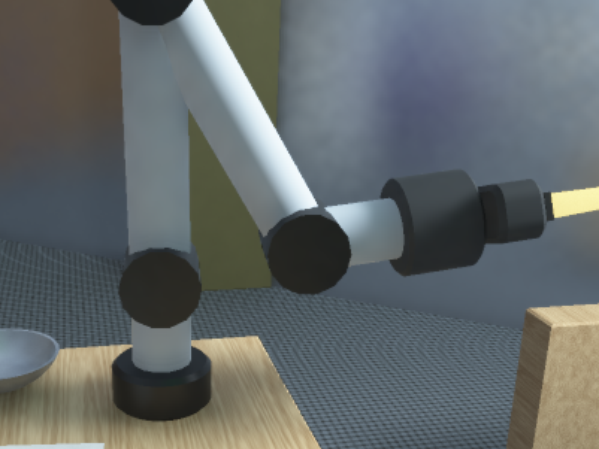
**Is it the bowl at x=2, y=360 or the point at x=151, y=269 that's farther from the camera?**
The bowl at x=2, y=360 is more distant.

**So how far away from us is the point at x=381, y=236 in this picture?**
Roughly 23.2 inches from the viewpoint.

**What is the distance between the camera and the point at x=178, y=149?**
I'd say 22.6 inches.

